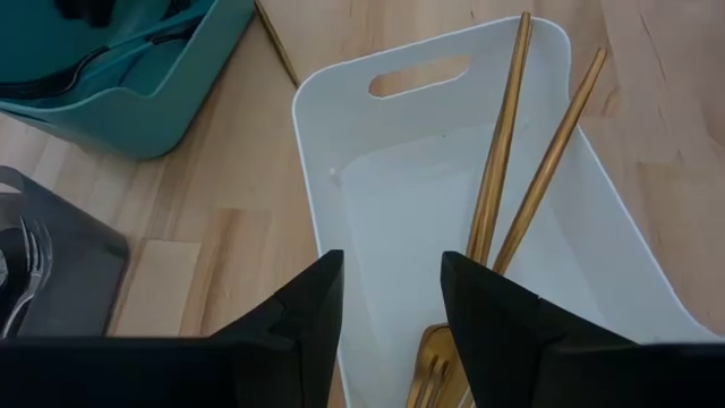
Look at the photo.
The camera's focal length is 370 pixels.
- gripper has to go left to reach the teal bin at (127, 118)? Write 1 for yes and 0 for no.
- 1
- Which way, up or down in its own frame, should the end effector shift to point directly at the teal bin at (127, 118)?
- up
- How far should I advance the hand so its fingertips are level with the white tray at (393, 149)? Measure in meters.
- ~0.15 m
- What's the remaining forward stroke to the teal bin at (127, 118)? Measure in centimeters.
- ~15 cm
